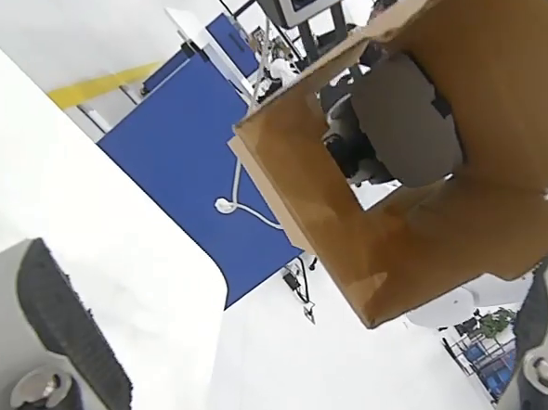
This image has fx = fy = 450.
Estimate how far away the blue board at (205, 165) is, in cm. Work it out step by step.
Physical size ~ 59.1 cm
Endpoints: (148, 94), (285, 263)
Size in the image = sqrt((285 - 148)**2 + (263 - 94)**2) = 218 px
Distance from the camera = focal length * physical size / size in the image = 450 * 59.1 / 218 = 122.0 cm
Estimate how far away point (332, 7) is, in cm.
27.9
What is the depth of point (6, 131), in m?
0.460
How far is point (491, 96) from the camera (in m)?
0.150
